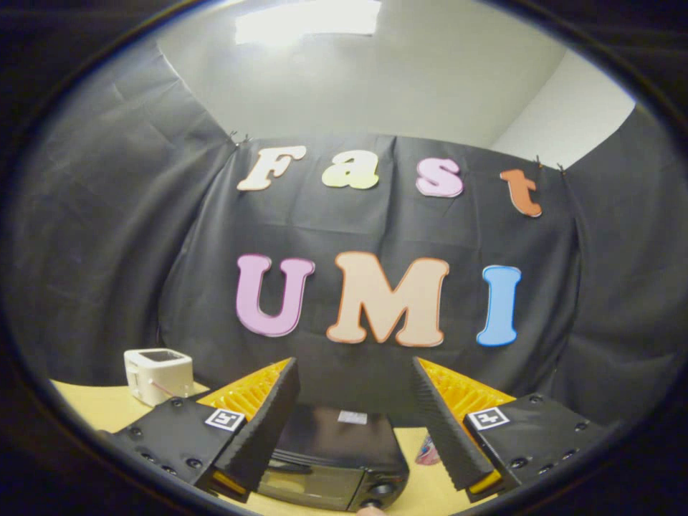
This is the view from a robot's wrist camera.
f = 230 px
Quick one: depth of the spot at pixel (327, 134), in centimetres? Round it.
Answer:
107cm
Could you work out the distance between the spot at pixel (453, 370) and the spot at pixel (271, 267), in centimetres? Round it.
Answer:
70cm
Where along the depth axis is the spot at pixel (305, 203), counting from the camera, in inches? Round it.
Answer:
34in
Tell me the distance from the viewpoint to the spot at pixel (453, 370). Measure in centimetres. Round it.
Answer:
57cm
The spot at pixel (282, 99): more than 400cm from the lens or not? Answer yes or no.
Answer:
no
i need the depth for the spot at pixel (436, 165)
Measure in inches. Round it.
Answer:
34in
